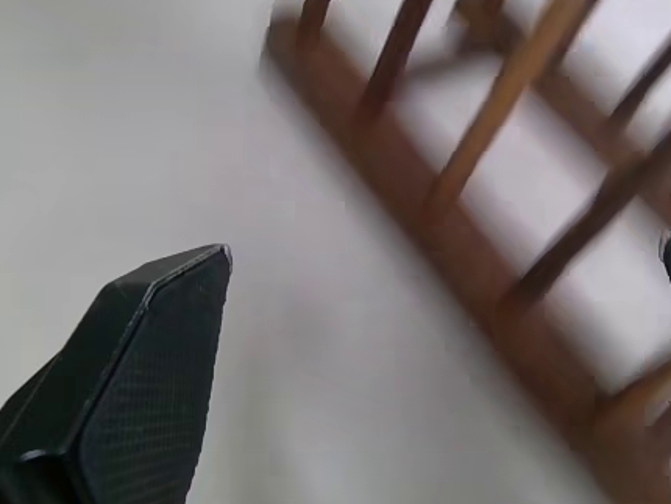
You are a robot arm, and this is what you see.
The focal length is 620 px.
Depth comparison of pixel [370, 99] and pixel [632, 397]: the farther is pixel [370, 99].
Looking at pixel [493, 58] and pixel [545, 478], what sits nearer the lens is pixel [545, 478].
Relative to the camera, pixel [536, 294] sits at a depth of one hundred seventy millimetres.
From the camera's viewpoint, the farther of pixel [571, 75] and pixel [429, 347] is pixel [571, 75].
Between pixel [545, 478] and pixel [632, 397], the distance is thirty-one millimetres.
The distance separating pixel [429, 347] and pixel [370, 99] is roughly eighty-two millimetres.
